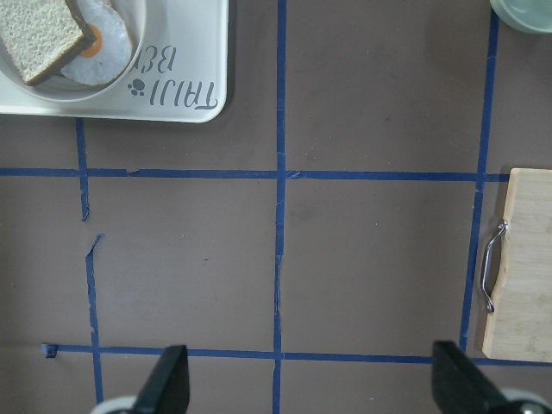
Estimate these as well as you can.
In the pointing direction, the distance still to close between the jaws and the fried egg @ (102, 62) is 32.0 cm.
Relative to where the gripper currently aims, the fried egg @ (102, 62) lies 21.4 cm left and 18.9 cm up.
